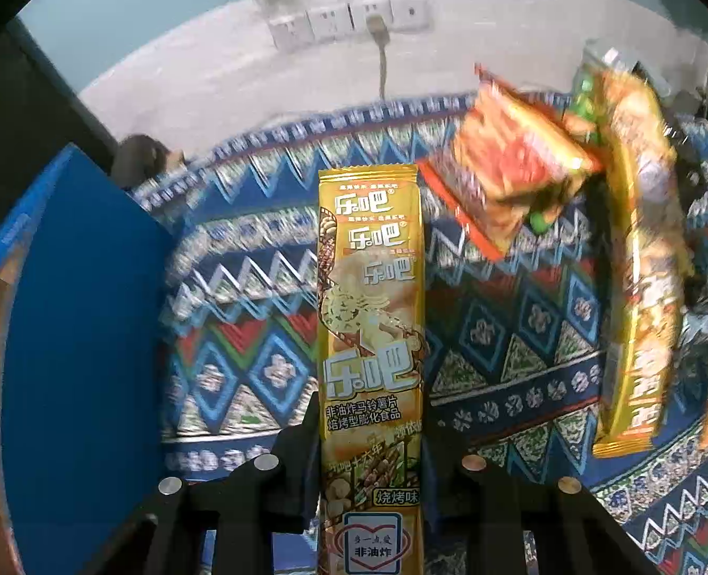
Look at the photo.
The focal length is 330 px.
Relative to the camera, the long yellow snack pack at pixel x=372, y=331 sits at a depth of 0.099 metres.
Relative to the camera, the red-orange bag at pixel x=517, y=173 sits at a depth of 0.131 metres.
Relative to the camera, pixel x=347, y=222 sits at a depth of 0.114 metres.
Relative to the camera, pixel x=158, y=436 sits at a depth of 0.149 metres.
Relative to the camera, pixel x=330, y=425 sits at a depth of 0.089 metres.
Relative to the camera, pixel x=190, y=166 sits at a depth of 0.233 metres.
